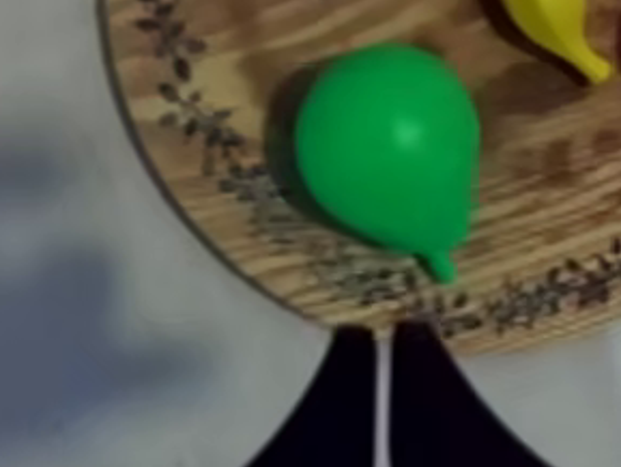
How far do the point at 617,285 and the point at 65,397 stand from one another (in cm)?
24.7

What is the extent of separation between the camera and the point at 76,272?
0.328 meters

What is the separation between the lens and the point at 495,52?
0.354 m

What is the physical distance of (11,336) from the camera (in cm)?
32.4

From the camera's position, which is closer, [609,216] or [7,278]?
[7,278]

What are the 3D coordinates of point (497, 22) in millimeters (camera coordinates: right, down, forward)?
(82, -93, 353)

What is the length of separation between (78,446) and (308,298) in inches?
4.55

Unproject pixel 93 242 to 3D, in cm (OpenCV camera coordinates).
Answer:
(-8.8, 0.4, 32.8)

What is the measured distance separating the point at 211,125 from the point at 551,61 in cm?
15.5

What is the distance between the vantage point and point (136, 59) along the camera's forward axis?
1.036ft

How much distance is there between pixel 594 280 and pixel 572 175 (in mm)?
49

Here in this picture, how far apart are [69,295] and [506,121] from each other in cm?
20.0

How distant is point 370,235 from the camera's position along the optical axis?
1.035 ft

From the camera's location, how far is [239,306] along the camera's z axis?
34.0 centimetres

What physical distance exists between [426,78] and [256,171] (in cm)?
8.0

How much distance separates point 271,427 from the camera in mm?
344

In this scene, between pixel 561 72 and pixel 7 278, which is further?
pixel 561 72

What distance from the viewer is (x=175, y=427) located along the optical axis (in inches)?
13.26

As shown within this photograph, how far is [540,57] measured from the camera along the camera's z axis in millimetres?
358

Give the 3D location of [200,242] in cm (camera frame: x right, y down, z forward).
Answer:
(-4.4, 0.4, 33.6)

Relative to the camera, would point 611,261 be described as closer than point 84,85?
No
